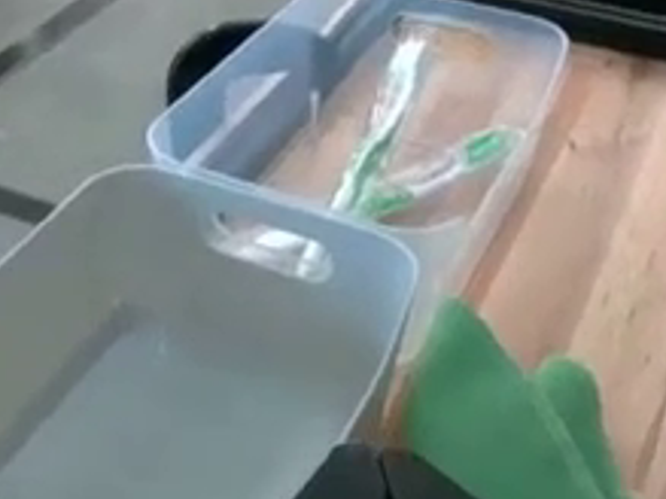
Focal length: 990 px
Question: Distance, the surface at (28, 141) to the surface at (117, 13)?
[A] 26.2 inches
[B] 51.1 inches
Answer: A

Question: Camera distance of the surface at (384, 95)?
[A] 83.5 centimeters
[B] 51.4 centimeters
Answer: B

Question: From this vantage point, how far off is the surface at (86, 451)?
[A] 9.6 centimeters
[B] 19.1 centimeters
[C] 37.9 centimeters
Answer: C

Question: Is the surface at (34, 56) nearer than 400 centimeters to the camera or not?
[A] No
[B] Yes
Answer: B

